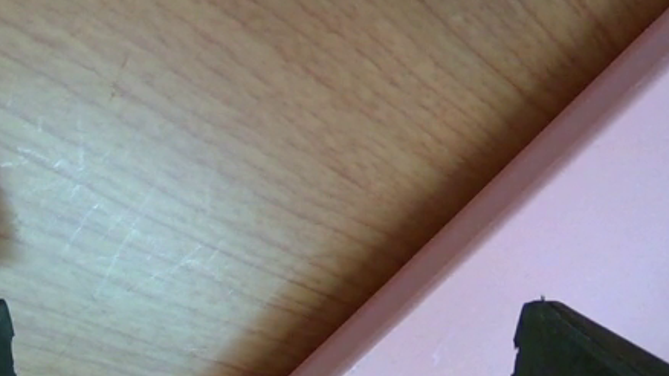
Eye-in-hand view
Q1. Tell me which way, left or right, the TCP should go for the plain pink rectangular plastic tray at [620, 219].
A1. right

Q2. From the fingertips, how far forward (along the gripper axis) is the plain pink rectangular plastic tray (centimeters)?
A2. 5.7 cm

